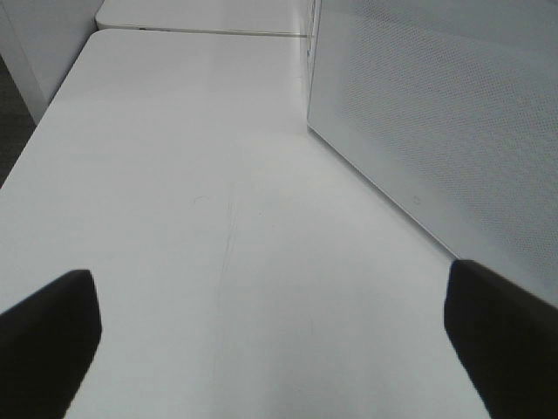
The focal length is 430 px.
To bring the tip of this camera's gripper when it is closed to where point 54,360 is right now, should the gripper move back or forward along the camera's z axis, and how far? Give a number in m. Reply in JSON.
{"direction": "back", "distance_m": 0.022}

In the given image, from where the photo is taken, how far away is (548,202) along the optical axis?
0.305 metres

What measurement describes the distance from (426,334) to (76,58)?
595mm

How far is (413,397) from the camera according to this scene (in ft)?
1.095

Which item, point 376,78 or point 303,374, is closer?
point 303,374

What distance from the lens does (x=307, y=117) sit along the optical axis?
1.736ft

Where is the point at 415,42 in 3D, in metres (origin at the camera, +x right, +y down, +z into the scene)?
(0.110, -0.118, 0.345)

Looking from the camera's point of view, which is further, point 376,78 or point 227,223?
point 227,223

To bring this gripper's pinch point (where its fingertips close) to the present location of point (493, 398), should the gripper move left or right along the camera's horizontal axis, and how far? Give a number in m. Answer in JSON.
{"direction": "right", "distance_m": 0.050}

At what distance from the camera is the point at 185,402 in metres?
0.327

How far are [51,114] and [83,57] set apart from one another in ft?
0.445

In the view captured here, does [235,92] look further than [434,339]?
Yes

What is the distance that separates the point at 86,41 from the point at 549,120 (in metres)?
0.643

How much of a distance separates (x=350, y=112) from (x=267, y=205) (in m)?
0.131

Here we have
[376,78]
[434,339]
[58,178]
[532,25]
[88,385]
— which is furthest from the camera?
[58,178]

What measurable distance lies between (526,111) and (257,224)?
256 millimetres

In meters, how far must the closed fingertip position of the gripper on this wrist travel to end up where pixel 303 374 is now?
0.251

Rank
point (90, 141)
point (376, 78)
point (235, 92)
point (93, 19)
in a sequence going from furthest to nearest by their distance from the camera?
point (93, 19) → point (235, 92) → point (90, 141) → point (376, 78)

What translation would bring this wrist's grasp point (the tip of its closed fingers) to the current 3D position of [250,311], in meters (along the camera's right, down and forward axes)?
(-0.023, 0.074, 0.257)

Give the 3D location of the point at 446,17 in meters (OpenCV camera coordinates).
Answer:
(0.122, -0.125, 0.313)

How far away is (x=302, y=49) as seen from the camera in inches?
26.47

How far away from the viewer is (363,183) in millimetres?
483

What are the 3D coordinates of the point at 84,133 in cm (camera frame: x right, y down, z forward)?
(-23.6, -7.0, 52.9)

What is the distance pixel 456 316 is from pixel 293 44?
2.041 feet

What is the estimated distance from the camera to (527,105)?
0.949 ft

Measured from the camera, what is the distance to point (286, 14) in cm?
74.6

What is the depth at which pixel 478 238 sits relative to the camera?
376 millimetres
